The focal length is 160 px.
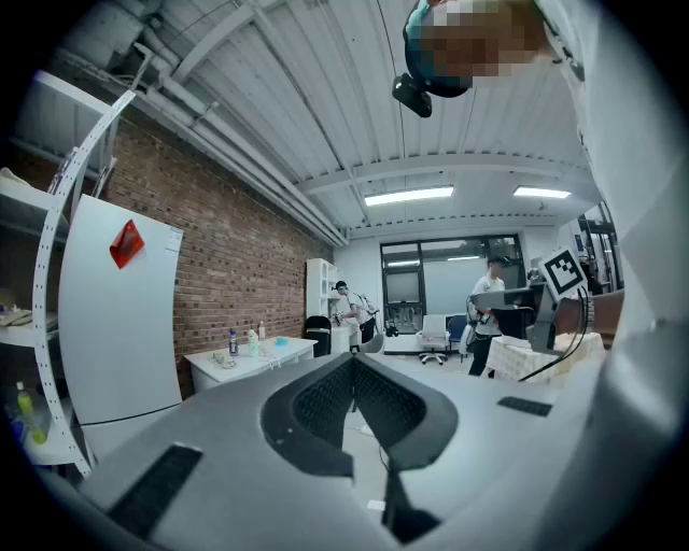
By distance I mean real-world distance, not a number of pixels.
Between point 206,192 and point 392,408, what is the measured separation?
1886mm

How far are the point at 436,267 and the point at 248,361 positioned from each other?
3.846 meters

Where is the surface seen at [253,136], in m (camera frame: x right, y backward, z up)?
(-1.018, -1.303, 1.530)

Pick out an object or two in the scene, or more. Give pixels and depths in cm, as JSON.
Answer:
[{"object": "desk", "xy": [242, 362], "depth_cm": 100.2}]

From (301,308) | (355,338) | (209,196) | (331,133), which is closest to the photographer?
(209,196)

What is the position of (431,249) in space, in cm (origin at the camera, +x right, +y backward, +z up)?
(201.1, -359.9, 63.8)

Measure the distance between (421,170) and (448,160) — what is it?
35.5cm

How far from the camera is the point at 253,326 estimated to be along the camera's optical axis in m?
1.626

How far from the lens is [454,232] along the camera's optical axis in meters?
3.329

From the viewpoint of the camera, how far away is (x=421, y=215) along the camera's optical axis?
3200 mm

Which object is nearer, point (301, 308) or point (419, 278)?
point (301, 308)

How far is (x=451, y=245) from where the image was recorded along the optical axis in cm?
346.9

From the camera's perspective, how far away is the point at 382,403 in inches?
2.99

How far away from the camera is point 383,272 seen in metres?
3.795

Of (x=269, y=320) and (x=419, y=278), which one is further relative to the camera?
(x=419, y=278)

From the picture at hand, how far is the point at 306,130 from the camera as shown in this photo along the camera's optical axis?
1360 millimetres

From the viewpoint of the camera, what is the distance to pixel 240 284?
152.5 centimetres

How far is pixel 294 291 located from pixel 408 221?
285.6 centimetres
